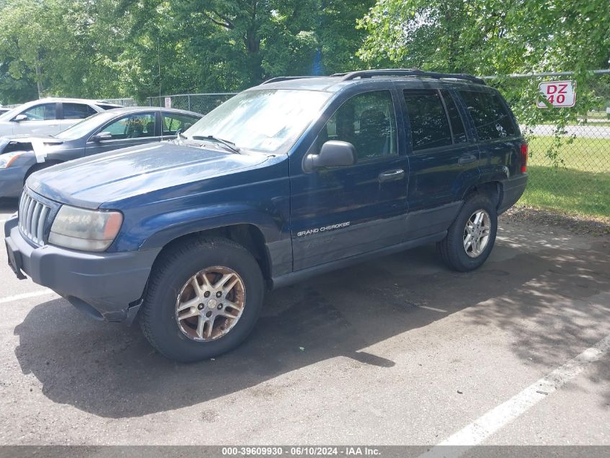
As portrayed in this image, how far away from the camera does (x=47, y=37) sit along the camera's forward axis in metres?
29.7

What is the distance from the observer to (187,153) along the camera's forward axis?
4.15 meters

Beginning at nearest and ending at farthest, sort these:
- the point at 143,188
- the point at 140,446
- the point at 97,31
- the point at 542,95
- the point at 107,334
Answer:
the point at 140,446
the point at 143,188
the point at 107,334
the point at 542,95
the point at 97,31

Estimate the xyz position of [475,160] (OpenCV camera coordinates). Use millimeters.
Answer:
(1712, -683, 5353)

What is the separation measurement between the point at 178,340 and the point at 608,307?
12.6 feet

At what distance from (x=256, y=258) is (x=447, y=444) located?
1885 mm

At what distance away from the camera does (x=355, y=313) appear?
4.62 meters

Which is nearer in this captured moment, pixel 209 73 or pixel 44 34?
pixel 209 73

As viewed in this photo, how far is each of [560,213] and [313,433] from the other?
22.8 ft

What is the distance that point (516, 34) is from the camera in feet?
23.7

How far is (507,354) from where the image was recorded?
155 inches

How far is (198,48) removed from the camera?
706 inches

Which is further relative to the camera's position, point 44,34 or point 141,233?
point 44,34

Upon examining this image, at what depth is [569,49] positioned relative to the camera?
696cm

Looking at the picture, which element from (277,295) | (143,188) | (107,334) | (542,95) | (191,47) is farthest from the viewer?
(191,47)

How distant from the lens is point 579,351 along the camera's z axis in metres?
4.01

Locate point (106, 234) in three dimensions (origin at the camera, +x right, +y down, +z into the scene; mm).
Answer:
(-1213, 31, 3253)

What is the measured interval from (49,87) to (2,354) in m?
41.5

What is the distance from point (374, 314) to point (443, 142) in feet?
5.86

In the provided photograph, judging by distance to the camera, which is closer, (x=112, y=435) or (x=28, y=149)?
(x=112, y=435)

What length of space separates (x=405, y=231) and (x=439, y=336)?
107 centimetres

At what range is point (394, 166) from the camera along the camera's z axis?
461 centimetres

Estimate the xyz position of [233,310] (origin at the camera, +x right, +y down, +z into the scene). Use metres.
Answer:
(-0.51, 0.59, 3.83)
